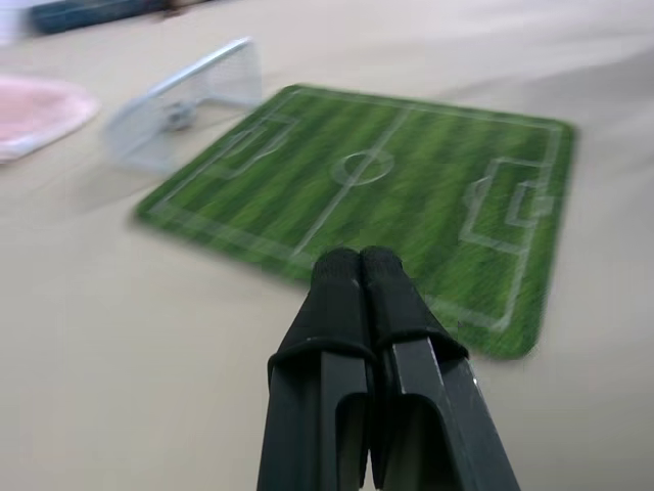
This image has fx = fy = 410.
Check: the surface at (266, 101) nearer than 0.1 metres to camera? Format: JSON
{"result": false}

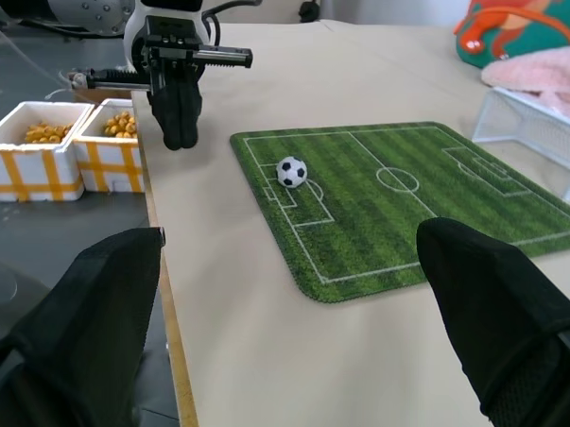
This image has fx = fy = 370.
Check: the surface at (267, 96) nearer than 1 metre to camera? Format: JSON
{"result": true}

